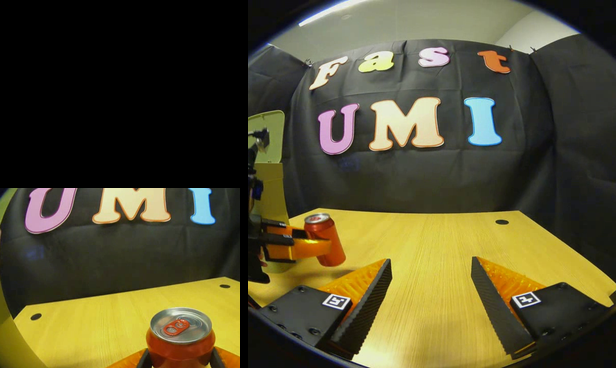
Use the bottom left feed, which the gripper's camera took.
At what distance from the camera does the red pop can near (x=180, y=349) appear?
78 mm
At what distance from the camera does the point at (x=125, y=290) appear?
627 mm
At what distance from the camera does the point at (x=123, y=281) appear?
614 mm
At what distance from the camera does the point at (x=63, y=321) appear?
426 mm
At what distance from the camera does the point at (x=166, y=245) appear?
593 mm
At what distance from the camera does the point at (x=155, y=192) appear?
534 mm
